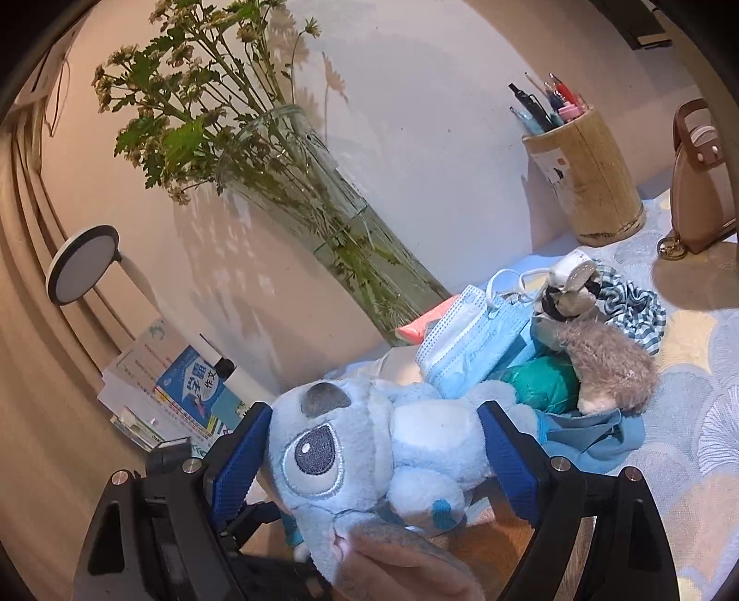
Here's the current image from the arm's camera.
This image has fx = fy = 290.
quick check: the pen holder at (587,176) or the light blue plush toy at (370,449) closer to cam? The light blue plush toy is the nearer one.
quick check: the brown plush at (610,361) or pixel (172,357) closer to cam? The brown plush at (610,361) is the nearer one.
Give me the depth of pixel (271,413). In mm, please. 103 mm or so.
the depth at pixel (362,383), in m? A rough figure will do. Its depth is about 0.11 m.
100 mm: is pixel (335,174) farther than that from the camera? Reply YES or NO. YES
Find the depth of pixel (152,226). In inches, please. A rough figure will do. Its depth is about 15 in.
